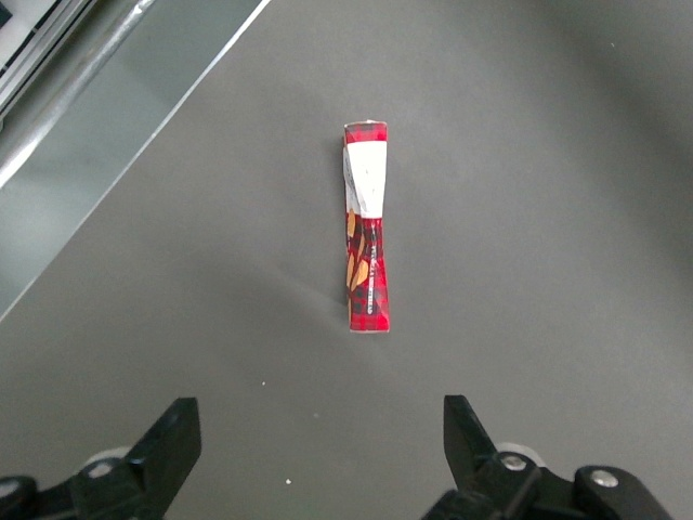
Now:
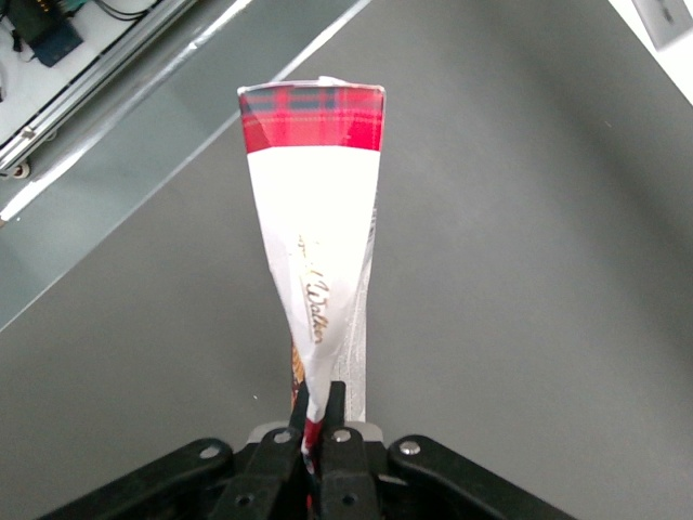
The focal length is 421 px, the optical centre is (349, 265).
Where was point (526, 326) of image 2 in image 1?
[539, 275]
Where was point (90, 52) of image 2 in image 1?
[22, 27]
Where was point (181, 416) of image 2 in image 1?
hidden
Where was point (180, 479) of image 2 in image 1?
on the gripper
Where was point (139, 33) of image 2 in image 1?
[73, 0]
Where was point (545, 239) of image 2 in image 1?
[552, 181]
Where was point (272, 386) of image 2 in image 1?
[279, 369]
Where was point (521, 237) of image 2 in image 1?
[526, 181]
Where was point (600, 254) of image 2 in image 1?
[611, 189]
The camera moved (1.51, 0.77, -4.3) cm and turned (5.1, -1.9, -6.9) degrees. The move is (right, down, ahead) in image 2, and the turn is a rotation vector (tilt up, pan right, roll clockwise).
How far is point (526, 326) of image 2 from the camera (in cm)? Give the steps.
Match in image 1: (539, 275)
Lens distortion: small
Without the rotation = (539, 275) rotated by (-5.1, 1.9, 6.9) degrees = (553, 337)
Disparity in x = 553 − 526 = 27 px
Pixels from centre = 553 − 349 = 204 px
Depth = (focal length × move right − pixels from centre × move ahead) ÷ disparity = (421 × 1.51 − 204 × (-4.3)) ÷ 27 = (635.71 − (-877.2)) ÷ 27 = 1512.91 ÷ 27 = 56.0 cm
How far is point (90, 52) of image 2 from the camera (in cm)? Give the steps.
Match in image 1: (22, 27)
Lens distortion: small
Without the rotation = (22, 27) rotated by (-5.1, 1.9, 6.9) degrees = (85, 45)
Disparity in y = 45 − 52 = -7 px, too small to triangulate
Depth by eye ≈ 139.0 cm
